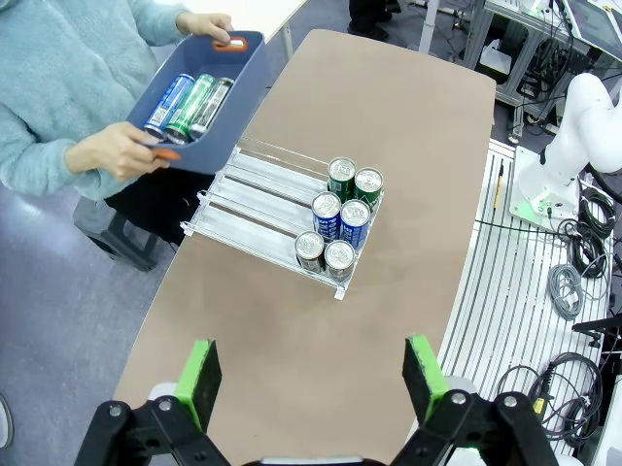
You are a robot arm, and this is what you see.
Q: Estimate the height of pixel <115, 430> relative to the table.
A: About 61.1 cm
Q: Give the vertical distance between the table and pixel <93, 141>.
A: About 31.4 cm
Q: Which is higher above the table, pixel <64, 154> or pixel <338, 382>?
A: Pixel <64, 154>
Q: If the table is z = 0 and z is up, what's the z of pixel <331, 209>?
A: About 14.4 cm
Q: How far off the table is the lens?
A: About 69.3 cm
